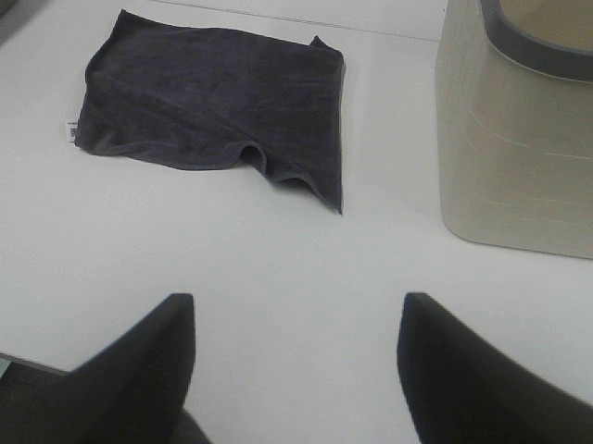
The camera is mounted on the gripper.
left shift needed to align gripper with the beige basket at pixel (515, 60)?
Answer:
No
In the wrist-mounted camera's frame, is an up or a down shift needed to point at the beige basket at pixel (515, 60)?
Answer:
Up
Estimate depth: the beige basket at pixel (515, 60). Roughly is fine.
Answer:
About 299 mm
